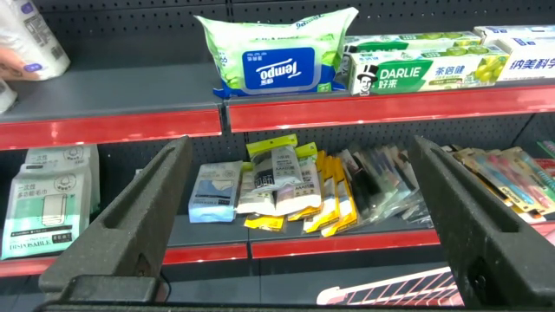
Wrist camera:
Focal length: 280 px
Work out which of the point at (x=218, y=65) and the point at (x=315, y=172) is closer to the camera.
Going with the point at (x=218, y=65).
Find any small packets. Give the pixel, then the depth in cm.
(x=277, y=182), 74 cm
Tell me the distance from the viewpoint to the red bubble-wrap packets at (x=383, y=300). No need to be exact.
I can't find the red bubble-wrap packets in this picture.
